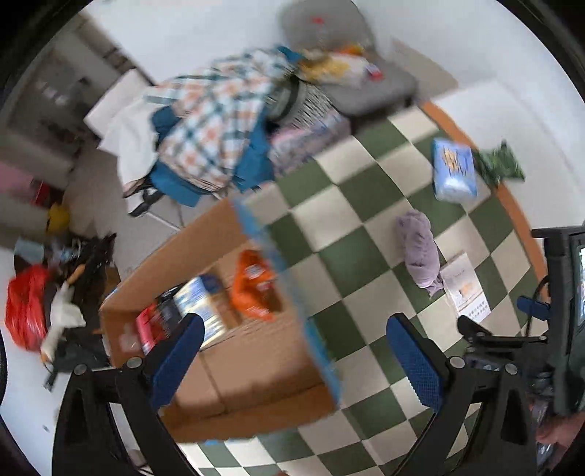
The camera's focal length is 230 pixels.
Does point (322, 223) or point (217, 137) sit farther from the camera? point (217, 137)
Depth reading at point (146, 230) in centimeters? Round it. about 135 centimetres
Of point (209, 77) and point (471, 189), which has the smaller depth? point (471, 189)
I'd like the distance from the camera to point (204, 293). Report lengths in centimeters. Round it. about 28 centimetres
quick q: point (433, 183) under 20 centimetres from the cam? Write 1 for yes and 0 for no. 0
